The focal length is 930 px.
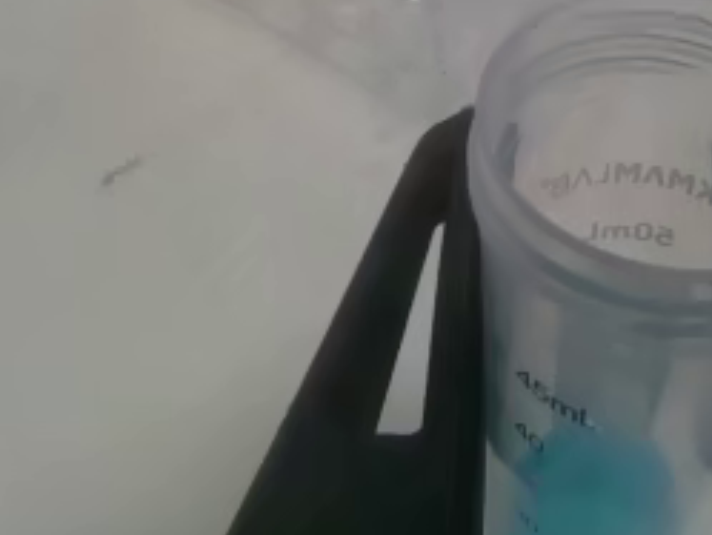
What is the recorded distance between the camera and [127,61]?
1.257ft

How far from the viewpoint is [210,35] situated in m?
0.379

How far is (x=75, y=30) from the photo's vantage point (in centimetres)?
39.9

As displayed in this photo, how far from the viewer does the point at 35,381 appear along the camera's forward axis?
1.047 feet

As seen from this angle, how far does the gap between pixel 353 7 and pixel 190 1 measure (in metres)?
0.070

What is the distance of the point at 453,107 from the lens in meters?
0.337

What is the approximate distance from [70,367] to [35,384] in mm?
11

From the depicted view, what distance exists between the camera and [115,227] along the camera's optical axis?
342 millimetres

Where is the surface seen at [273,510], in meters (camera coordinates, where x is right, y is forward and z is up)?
(-0.006, 0.075, -0.018)

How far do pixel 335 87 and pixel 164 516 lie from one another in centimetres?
15.9

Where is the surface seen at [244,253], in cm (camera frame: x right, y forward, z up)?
(-3.6, 32.5, 0.5)

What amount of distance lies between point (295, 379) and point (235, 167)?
0.286 feet

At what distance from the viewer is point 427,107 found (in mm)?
338

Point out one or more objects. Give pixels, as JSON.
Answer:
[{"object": "tube", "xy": [630, 336]}]

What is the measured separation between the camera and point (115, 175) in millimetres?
355
